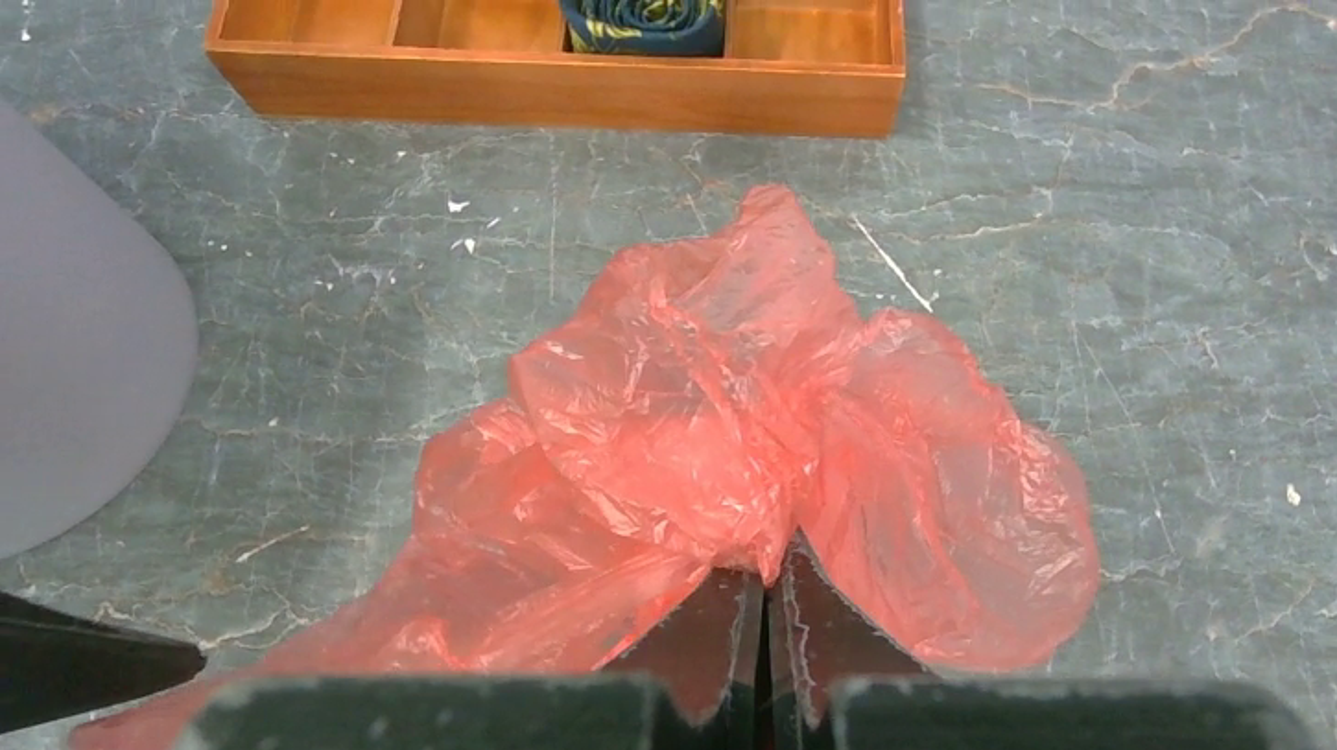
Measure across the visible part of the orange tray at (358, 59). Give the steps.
True size ≈ 34.3 cm
Edge pixels: (220, 69), (904, 69)
Size in the image = 904 − 220 = 684 px
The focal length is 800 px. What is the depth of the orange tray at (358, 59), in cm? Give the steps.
Distance = focal length × true size / size in the image = 800 × 34.3 / 684 = 40.1 cm
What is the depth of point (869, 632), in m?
0.09
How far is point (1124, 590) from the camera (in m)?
0.37
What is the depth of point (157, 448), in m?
0.37
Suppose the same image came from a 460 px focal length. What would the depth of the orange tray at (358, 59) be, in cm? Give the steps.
Distance = focal length × true size / size in the image = 460 × 34.3 / 684 = 23.1 cm
